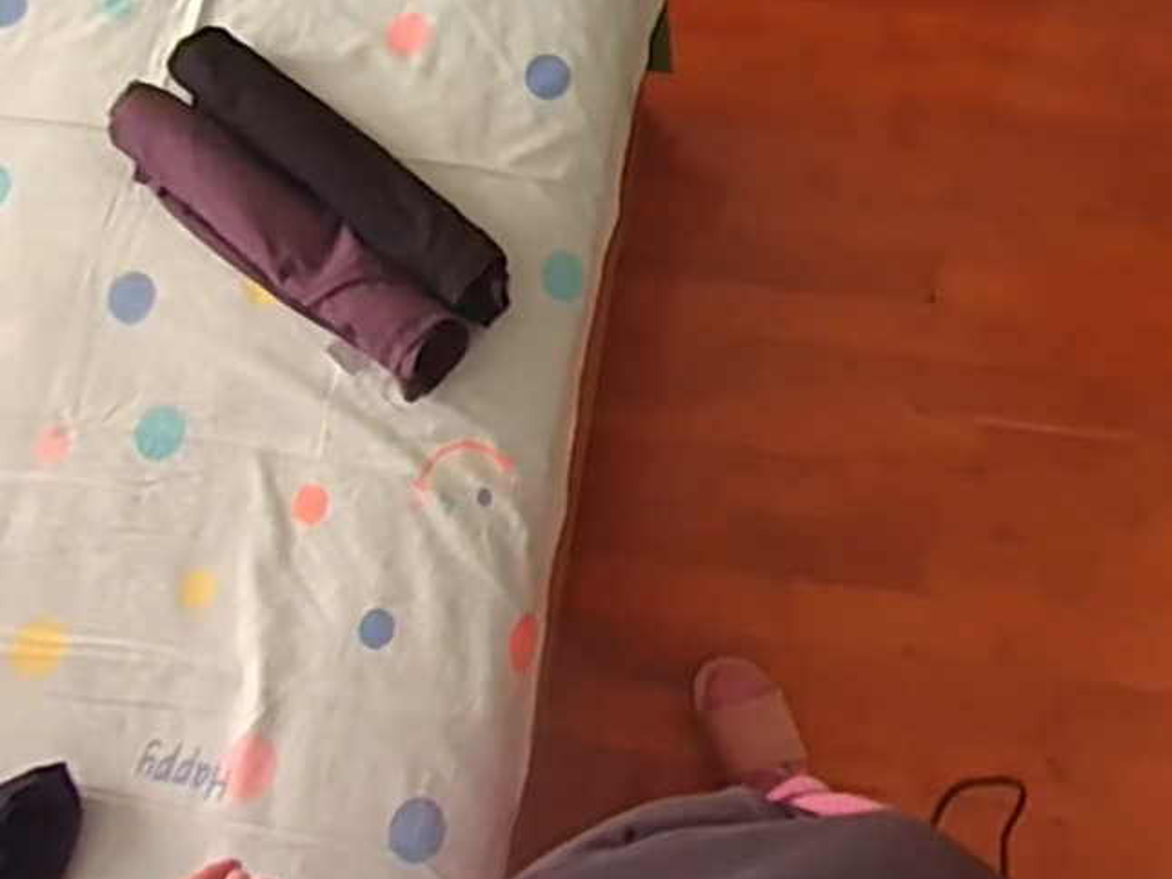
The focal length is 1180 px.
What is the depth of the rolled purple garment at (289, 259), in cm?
107.9
